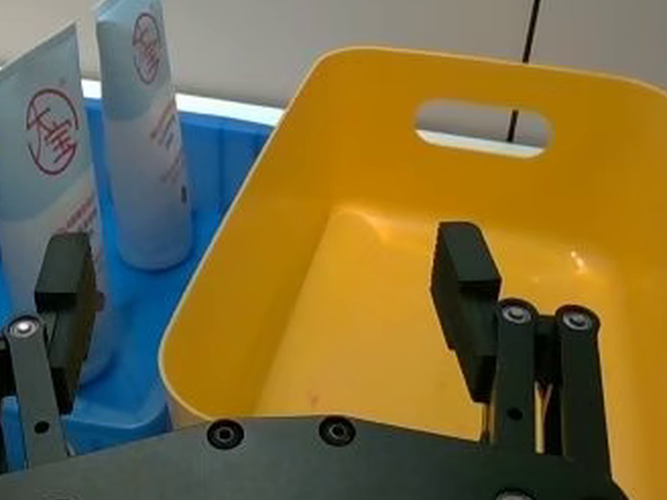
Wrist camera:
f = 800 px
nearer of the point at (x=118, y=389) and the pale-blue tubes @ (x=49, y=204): the pale-blue tubes @ (x=49, y=204)
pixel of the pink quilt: pink quilt not found
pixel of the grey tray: grey tray not found
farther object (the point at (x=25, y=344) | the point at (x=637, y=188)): the point at (x=637, y=188)
